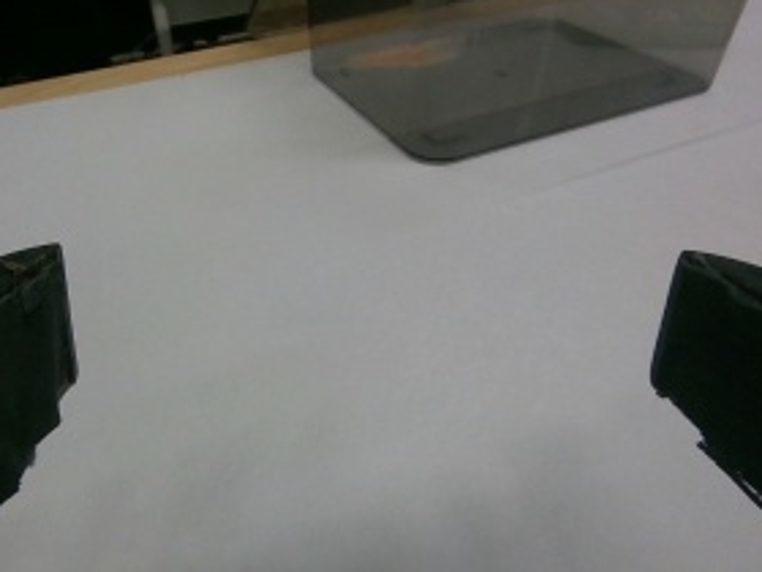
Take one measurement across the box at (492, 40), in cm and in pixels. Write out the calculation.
Real size ≈ 25.5 cm
Endpoints: (311, 40), (727, 40)
Size in the image = 727 - 311 = 416 px
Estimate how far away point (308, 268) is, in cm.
26.0
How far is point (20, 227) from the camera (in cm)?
29.4
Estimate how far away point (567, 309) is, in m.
0.233
